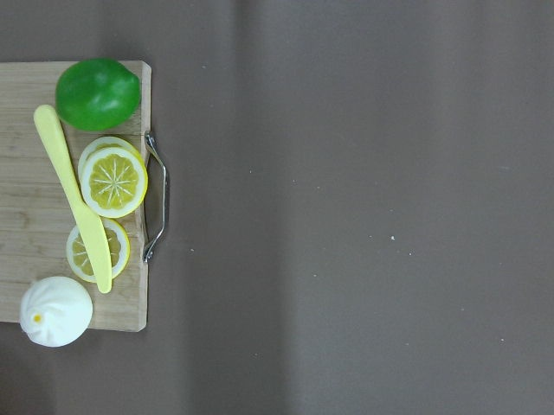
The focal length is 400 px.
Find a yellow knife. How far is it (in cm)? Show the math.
Location: (47, 121)
Edge pixels: (42, 105), (111, 285)
Size in pixels = sqrt((111 - 42)^2 + (285 - 105)^2) = 193 px
True size: about 16.9 cm
Depth = focal length * true size / size in pixels = 400 * 16.9 / 193 = 35.0 cm
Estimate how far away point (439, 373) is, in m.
0.34
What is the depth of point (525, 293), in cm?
33.1
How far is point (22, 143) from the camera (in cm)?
36.2
